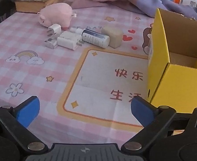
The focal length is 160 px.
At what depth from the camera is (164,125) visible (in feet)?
0.25

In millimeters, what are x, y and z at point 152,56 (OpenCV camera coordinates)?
(117, -48, 345)

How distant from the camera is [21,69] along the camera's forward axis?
350mm

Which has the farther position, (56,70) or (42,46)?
(42,46)

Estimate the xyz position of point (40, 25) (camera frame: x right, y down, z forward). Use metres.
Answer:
(-0.186, -0.174, 0.490)

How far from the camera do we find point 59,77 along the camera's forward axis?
34.0 cm

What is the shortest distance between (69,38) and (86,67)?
9.4 centimetres

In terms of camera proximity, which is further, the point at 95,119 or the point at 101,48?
the point at 101,48

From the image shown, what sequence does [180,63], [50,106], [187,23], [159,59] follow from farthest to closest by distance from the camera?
1. [180,63]
2. [187,23]
3. [50,106]
4. [159,59]

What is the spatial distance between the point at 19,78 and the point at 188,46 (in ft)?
1.41

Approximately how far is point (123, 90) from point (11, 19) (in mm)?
483

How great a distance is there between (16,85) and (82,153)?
0.31 meters

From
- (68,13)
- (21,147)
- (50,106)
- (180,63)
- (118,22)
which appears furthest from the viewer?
(118,22)

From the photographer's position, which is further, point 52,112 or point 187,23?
point 187,23

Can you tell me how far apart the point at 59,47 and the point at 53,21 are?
99mm

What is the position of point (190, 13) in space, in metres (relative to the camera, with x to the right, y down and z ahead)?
(0.380, -0.252, 0.557)

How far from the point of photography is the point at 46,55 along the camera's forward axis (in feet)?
1.28

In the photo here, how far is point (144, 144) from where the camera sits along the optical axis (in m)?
0.06

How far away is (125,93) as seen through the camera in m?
0.32

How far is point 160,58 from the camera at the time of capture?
0.26 metres

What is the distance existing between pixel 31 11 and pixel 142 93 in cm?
50.3

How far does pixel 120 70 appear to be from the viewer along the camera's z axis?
0.37m

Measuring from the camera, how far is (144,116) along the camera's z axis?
0.12 meters
